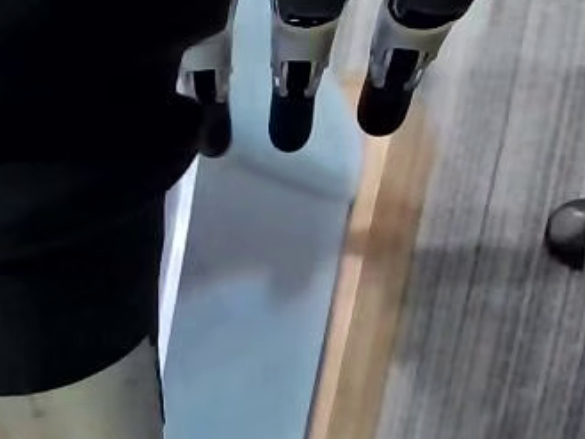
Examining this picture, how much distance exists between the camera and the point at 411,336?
0.60 m

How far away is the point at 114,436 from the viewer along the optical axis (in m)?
0.06

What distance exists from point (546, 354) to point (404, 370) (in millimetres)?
132

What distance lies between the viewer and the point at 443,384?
22.82 inches

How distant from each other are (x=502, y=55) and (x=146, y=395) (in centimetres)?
62.4

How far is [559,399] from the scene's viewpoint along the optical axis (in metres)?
0.55

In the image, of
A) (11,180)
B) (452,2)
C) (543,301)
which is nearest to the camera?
(11,180)

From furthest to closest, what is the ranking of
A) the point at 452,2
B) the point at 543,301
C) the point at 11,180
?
the point at 543,301 → the point at 452,2 → the point at 11,180

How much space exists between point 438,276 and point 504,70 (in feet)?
0.73

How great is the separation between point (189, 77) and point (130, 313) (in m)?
0.10

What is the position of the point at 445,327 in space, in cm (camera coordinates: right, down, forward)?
(15.8, 11.4, 58.8)

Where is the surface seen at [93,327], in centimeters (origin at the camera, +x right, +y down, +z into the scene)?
(-2.2, 1.2, 5.7)

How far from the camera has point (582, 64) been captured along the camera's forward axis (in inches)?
23.28

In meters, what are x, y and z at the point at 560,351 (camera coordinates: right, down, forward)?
(0.254, 0.128, 0.555)

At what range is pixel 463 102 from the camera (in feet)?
2.03

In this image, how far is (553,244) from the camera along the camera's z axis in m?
0.56

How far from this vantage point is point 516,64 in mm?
608

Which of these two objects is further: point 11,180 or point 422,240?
point 422,240

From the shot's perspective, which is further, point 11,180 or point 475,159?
point 475,159

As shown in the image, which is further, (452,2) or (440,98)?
(440,98)

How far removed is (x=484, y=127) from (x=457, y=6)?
53.3 cm

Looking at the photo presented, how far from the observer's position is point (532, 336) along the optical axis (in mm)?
564

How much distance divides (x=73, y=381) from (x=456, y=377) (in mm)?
573
